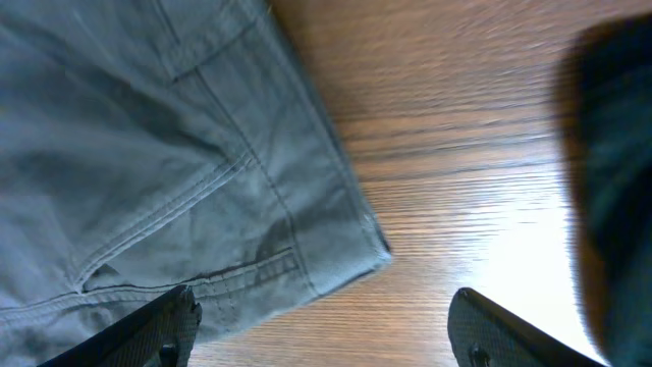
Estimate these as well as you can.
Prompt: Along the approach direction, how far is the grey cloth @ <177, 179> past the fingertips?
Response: 69 millimetres in the pointing direction.

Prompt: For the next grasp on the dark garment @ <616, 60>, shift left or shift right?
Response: It's right for the dark garment @ <616, 60>.

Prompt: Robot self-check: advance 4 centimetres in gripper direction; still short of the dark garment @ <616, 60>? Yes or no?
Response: Yes.

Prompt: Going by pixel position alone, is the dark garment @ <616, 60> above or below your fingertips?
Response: The dark garment @ <616, 60> appears above the fingertips in the shot.

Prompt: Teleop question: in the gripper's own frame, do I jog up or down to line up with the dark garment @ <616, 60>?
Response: It's up.

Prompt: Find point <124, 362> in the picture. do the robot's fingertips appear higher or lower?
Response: In the picture, the robot's fingertips appear higher than point <124, 362>.

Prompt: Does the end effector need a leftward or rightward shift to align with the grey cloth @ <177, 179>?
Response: Going by the photo, left.

